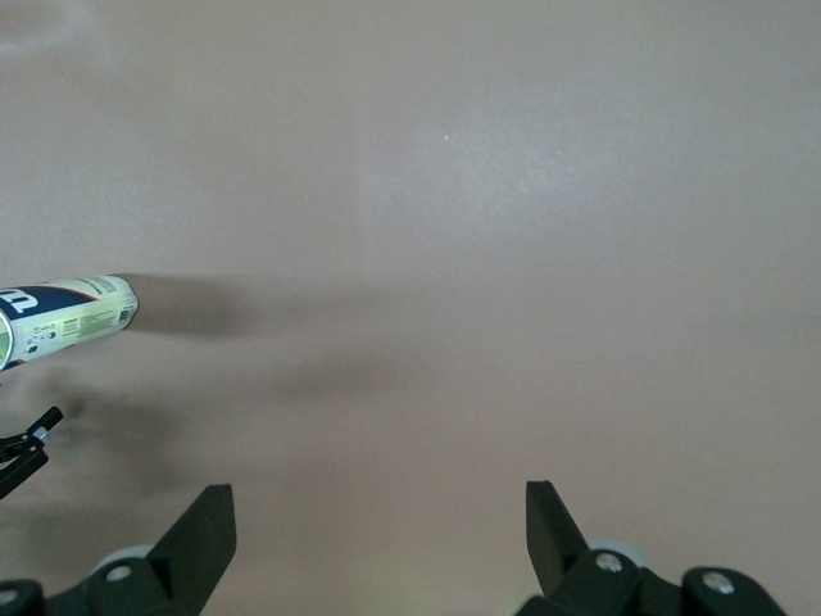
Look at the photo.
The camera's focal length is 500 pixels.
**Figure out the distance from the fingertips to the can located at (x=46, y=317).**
Approximately 436 mm

